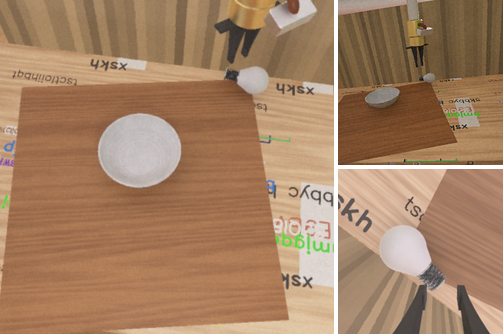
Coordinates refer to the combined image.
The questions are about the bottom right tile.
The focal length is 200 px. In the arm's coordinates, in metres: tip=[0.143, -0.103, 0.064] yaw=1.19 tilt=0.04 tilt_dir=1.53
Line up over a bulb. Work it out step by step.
Bulb: pixel (410, 255)
Spot straight below the gripper: (439, 259)
Gap right in the picture ~ -0.030 m
Gap up in the picture ~ 0.017 m
Picture right, in the arm's axes = (cos(yaw), sin(yaw)) = (cos(1.19), sin(1.19)) = (0.372, 0.928)
Picture up, in the arm's axes = (-sin(yaw), cos(yaw)) = (-0.928, 0.372)
Move = gap right * picture right + gap up * picture up = -0.030 * (0.372, 0.928) + 0.017 * (-0.928, 0.372) = (-0.027, -0.022) m
Goal = tip + move = (0.143, -0.103) + (-0.027, -0.022) = (0.116, -0.125) m
Length of the move = sqrt((-0.027)**2 + (-0.022)**2) = 0.035 m
Lined up before the move (within 0.02 m)? 0.035 >= 0.02, so no
